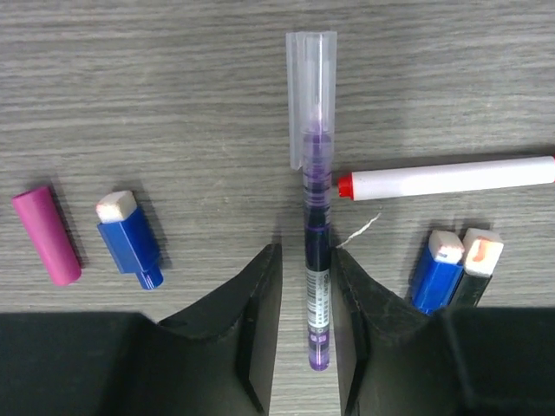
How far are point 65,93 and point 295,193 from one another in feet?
0.277

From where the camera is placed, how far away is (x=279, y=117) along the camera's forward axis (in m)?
0.126

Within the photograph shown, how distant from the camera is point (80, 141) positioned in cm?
13.9

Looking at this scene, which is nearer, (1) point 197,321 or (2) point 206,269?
(1) point 197,321

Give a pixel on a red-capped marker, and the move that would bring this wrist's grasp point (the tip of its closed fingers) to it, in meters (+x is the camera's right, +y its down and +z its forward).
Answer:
(464,176), offset (0.051, -0.029, -0.030)

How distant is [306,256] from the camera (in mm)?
142

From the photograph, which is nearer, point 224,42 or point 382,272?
point 224,42

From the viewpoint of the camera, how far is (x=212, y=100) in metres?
0.126

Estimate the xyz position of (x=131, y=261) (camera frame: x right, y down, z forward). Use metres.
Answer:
(-0.055, 0.020, 0.146)

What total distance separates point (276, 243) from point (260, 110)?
2.07 inches

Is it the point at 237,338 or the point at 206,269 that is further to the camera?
the point at 206,269

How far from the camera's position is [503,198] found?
129mm

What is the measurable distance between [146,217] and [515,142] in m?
0.137

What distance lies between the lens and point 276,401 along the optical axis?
197mm

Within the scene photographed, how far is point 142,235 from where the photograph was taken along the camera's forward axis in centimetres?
14.6

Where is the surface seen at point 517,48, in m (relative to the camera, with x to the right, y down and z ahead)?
(0.072, -0.048, 0.106)

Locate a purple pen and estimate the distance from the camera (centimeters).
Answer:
(318, 234), 13.4 centimeters

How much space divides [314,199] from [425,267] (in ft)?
0.168

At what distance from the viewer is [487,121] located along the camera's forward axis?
0.117 metres

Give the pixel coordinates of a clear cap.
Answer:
(311, 86)
